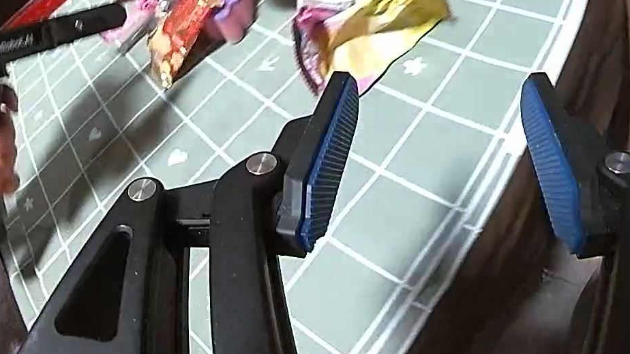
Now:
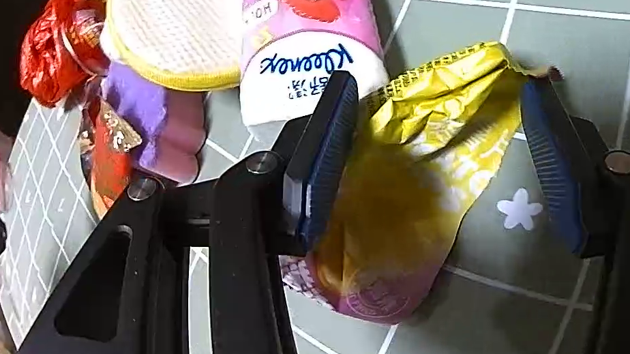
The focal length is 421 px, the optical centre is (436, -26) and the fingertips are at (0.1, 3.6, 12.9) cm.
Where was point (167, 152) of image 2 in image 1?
[233, 18]
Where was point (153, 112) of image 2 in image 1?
out of view
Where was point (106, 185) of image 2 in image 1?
[180, 28]
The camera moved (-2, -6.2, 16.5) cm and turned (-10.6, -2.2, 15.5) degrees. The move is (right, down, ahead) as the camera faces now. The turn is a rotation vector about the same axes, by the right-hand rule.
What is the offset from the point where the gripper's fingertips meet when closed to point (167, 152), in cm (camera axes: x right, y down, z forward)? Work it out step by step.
Match in image 1: (233, 18)
Lens distortion: too large to triangulate
Estimated depth ~ 15.0 cm
Right of the camera ~ -12.3 cm
Down from the camera ~ 8.1 cm
From the fingertips = (right, down, depth) - fingertips = (-12.3, 8.1, 15.0) - (0.1, 3.6, 12.9) = (-12.4, 4.5, 2.1) cm
Between the fingers? no
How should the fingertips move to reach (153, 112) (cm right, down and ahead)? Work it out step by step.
Match in image 1: out of view, so can't triangulate
Estimated depth ~ 15.6 cm
Right of the camera ~ -13.2 cm
Down from the camera ~ 6.4 cm
From the fingertips = (right, down, depth) - fingertips = (-13.2, 6.4, 15.6) - (0.1, 3.6, 12.9) = (-13.3, 2.8, 2.7) cm
Between the fingers? no
